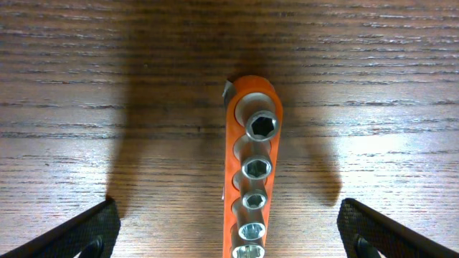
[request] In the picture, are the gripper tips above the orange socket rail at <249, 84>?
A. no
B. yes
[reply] A
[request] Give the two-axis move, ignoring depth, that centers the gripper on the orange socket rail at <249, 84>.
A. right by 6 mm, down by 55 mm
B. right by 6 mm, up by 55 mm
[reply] B
